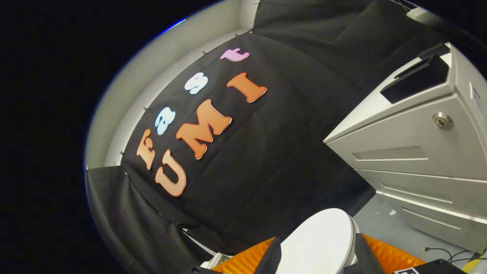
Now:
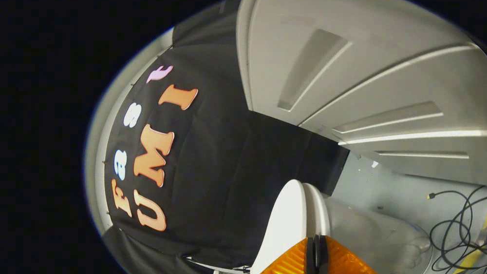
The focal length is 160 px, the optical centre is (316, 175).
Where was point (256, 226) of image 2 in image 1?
[261, 228]
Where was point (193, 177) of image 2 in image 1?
[229, 164]
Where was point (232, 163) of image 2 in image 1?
[271, 167]
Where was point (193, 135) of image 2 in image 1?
[249, 129]
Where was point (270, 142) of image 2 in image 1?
[312, 163]
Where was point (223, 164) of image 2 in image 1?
[263, 165]
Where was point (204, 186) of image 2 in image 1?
[235, 176]
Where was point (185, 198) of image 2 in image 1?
[211, 178]
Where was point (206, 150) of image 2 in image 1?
[254, 147]
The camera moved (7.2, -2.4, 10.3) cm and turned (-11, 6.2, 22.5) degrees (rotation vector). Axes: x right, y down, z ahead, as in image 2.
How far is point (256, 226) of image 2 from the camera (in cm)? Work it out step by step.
In image 1: (261, 228)
Lens distortion: too large to triangulate
Depth by eye ≈ 117.3 cm
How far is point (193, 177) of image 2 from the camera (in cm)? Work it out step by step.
In image 1: (229, 164)
Lens distortion: too large to triangulate
Depth by eye ≈ 81.7 cm
